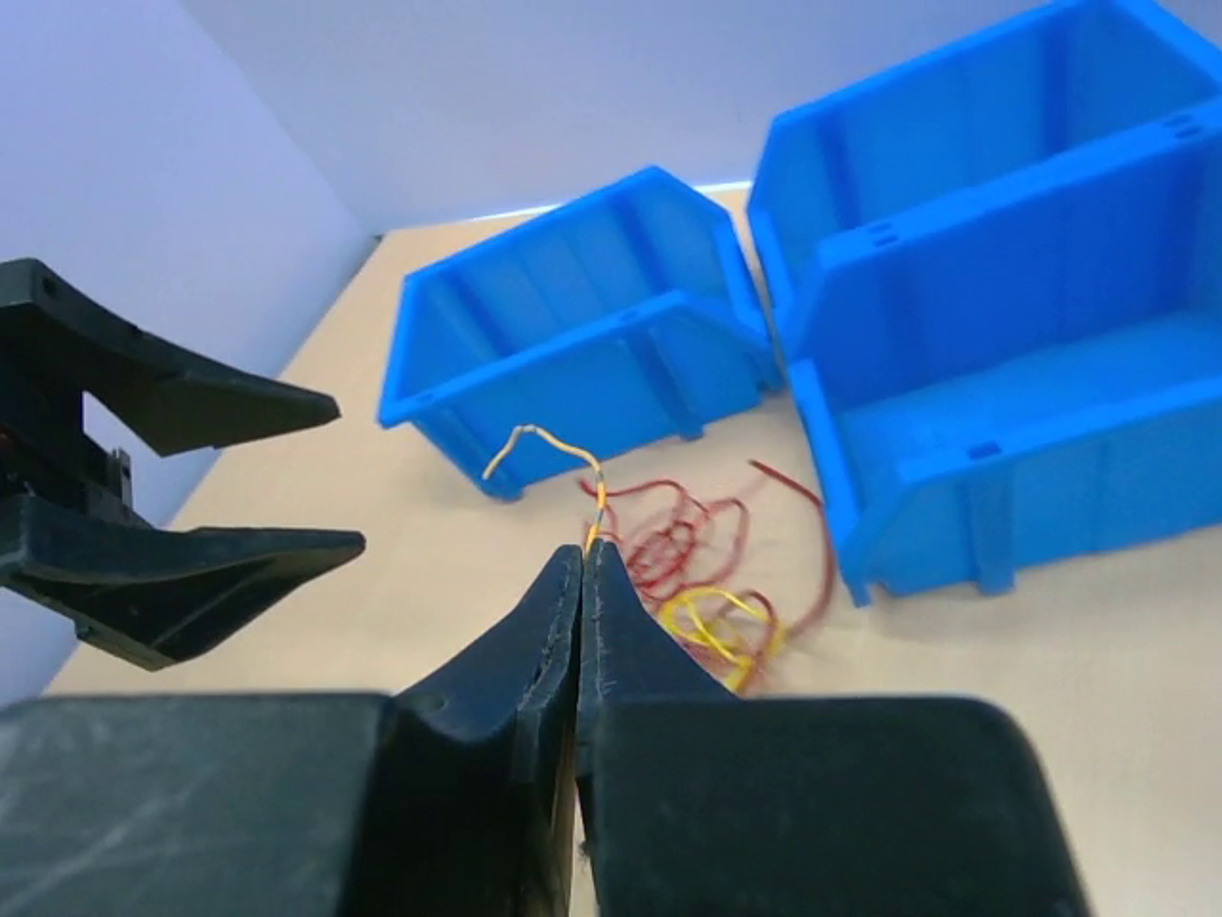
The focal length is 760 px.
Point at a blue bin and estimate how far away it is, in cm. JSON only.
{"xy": [604, 323], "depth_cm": 42.5}
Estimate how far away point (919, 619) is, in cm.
36.9
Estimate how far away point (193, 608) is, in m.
0.27
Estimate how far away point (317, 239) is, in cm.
88.0
